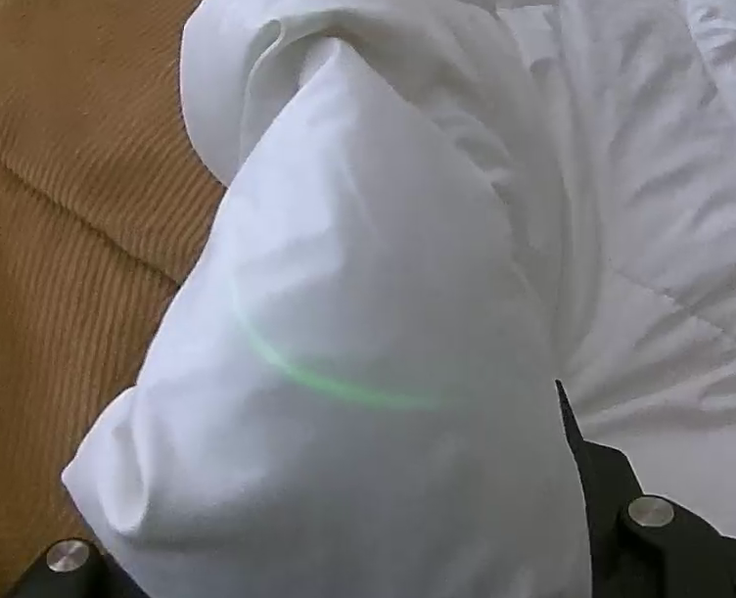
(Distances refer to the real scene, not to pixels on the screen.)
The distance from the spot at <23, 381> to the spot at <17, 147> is 72 mm.
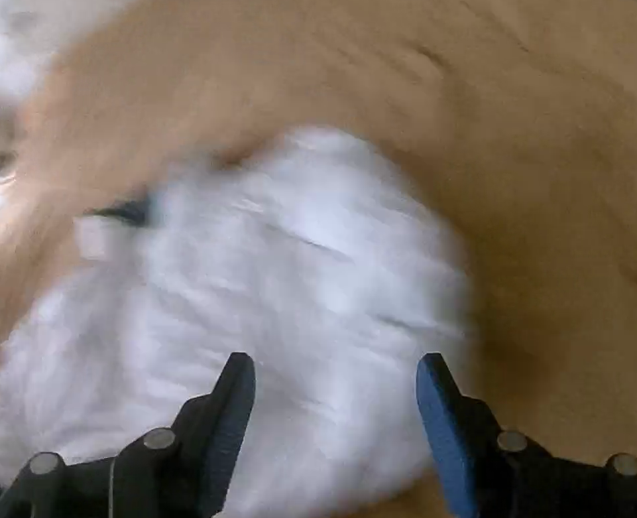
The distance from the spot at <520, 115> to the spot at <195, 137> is 466 mm.
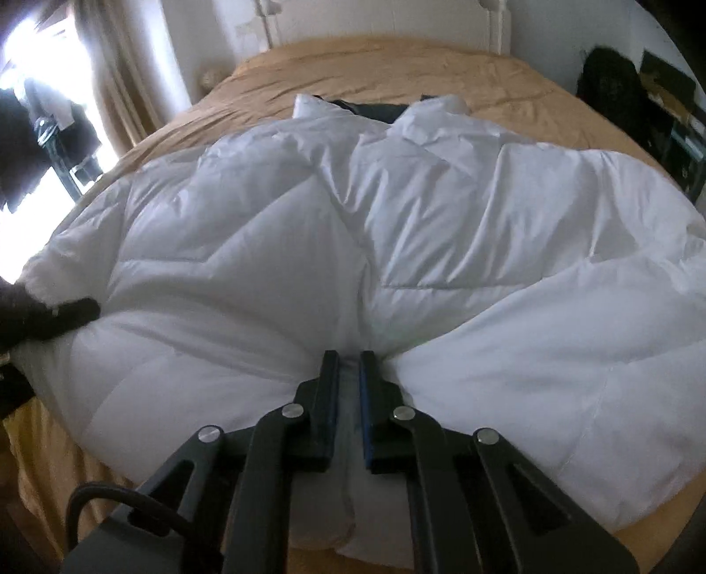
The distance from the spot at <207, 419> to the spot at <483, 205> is 175 mm.
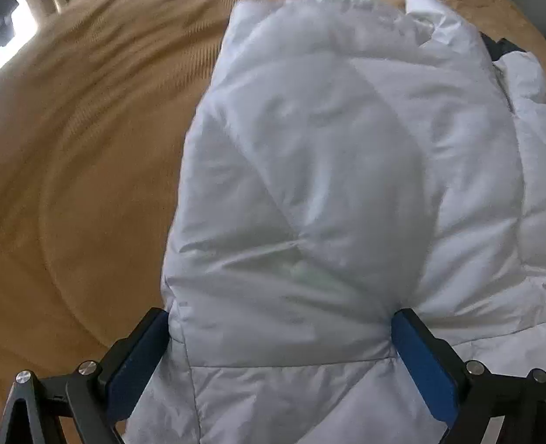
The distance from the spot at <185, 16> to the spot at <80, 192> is 241 mm.
